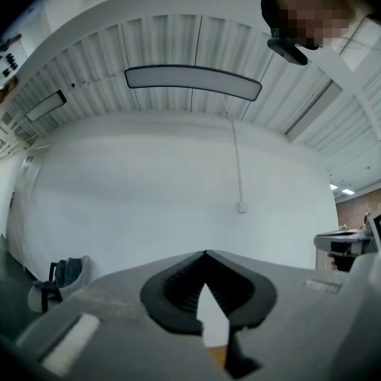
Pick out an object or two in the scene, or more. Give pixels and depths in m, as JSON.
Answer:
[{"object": "white wall", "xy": [168, 194], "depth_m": 0.939}, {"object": "small box", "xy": [241, 207], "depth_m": 0.901}]

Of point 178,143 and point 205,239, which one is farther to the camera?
point 178,143

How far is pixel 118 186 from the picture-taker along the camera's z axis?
0.94 meters

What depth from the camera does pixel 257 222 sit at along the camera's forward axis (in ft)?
2.89

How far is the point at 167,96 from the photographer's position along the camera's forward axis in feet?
3.71

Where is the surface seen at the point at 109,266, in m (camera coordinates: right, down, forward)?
(-0.682, 0.621, 0.713)

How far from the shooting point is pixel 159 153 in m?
1.07

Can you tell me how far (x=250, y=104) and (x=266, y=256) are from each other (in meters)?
1.70

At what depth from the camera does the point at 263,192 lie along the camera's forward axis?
981 millimetres

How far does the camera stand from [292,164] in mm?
1141

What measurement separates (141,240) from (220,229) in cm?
64.4

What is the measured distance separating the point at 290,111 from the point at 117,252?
2.46m

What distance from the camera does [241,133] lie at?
1232mm

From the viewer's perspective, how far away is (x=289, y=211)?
92.2 cm

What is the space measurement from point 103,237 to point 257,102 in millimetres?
2139

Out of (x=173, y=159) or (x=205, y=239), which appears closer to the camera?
(x=205, y=239)

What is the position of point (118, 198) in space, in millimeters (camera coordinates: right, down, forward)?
(-637, 66, 908)

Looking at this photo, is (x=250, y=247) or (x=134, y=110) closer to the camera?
(x=250, y=247)
